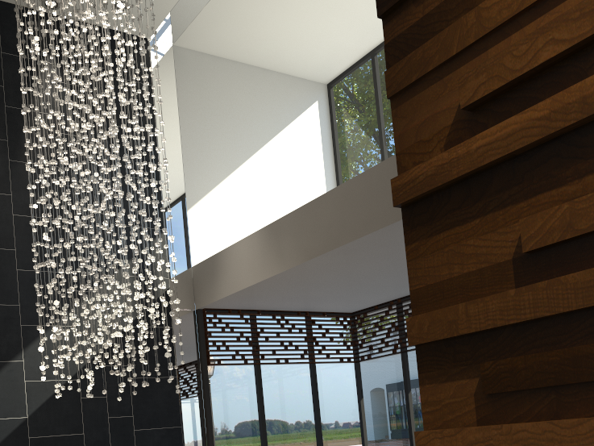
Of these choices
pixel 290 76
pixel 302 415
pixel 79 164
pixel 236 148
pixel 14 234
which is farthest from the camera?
pixel 290 76

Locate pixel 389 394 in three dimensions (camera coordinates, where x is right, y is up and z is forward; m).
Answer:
(1.17, -2.10, 8.50)

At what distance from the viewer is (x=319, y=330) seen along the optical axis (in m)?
8.89

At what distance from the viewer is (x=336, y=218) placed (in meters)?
6.04

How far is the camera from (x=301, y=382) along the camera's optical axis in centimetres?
847

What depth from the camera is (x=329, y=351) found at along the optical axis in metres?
8.88

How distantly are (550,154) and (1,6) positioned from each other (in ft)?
25.5

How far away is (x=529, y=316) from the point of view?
97 cm

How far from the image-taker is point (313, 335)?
28.9 feet

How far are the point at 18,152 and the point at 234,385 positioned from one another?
11.1 ft

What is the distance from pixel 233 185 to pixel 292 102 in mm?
1593

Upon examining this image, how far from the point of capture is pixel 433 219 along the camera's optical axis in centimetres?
116

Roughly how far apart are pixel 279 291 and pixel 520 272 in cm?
646

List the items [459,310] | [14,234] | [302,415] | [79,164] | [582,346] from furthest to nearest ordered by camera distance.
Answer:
1. [302,415]
2. [14,234]
3. [79,164]
4. [459,310]
5. [582,346]

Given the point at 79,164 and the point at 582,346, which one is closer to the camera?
the point at 582,346

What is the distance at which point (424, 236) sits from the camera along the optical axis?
3.83 feet

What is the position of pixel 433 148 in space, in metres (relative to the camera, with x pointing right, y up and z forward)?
(0.21, 0.11, 1.18)

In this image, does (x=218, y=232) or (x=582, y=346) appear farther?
(x=218, y=232)

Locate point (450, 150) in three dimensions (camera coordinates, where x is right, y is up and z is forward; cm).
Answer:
(23, 10, 112)

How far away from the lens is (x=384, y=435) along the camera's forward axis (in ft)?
27.8

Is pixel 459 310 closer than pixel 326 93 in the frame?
Yes

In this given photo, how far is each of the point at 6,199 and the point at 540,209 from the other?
6.86 metres

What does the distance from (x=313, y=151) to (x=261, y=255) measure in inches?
121
